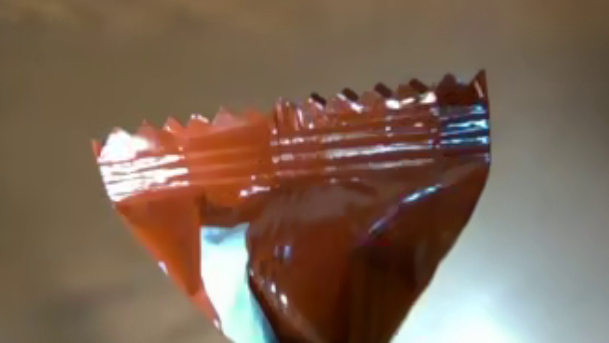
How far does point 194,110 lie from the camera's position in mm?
377

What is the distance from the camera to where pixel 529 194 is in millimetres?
304

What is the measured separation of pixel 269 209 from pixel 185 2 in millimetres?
309

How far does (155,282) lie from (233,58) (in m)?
0.16

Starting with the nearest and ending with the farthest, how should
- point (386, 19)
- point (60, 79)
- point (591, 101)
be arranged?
point (591, 101), point (386, 19), point (60, 79)

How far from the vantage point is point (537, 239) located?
0.30 meters

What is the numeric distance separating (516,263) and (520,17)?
0.406 feet

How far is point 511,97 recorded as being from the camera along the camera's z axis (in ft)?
0.98

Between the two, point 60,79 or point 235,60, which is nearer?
point 235,60

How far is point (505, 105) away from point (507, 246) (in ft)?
0.24

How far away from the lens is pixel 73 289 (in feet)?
1.45

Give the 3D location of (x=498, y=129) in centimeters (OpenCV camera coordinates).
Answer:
(9.8, -2.1, 30.7)

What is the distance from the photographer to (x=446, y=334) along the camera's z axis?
0.33 m

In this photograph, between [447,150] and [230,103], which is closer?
[447,150]

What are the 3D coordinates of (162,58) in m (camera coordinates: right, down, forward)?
(-0.089, -0.071, 0.380)

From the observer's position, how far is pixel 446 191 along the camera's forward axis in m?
0.09

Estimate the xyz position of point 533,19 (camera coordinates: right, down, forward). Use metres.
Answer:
(0.111, -0.074, 0.291)

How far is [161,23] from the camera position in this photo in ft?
1.24

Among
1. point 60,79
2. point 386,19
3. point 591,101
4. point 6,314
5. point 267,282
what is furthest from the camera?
point 6,314

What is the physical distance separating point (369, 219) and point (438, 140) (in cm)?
1.5

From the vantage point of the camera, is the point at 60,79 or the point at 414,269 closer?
the point at 414,269

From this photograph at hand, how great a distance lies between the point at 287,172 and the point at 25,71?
0.40 metres

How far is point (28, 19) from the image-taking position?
0.42 meters
